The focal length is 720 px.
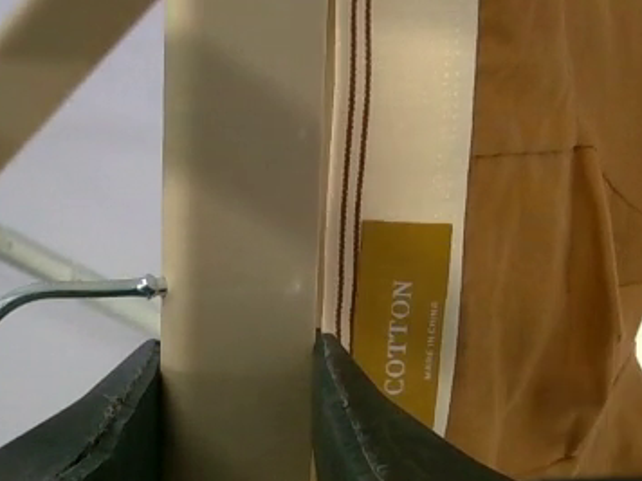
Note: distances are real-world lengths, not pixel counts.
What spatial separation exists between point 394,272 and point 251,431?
61 mm

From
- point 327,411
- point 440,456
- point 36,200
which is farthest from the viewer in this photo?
point 36,200

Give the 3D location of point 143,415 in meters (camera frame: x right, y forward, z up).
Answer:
(-0.028, 0.109, -0.027)

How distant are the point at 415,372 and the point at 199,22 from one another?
0.103 meters

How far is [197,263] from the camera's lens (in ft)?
0.384

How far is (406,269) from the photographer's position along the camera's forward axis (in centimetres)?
16.9

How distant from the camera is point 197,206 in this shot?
0.116 meters

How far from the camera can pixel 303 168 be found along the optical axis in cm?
12.0

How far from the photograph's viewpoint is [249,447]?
0.398 feet

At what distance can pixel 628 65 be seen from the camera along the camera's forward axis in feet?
0.783

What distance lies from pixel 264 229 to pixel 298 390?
28mm

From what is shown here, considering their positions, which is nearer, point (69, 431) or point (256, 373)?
point (69, 431)

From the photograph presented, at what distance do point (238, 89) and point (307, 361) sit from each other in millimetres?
47

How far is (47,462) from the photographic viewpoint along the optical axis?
3.15 inches

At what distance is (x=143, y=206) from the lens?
740 millimetres

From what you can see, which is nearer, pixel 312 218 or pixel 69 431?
pixel 69 431

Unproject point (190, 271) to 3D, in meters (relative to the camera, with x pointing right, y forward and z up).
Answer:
(-0.022, 0.117, -0.005)

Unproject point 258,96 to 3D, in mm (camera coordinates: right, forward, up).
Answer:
(-10, 117, 23)

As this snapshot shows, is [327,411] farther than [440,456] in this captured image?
Yes

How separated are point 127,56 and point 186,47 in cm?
64.2

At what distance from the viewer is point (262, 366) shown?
0.395 ft

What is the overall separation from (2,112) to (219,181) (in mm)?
140

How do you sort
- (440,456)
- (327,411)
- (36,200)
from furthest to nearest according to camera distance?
(36,200)
(327,411)
(440,456)
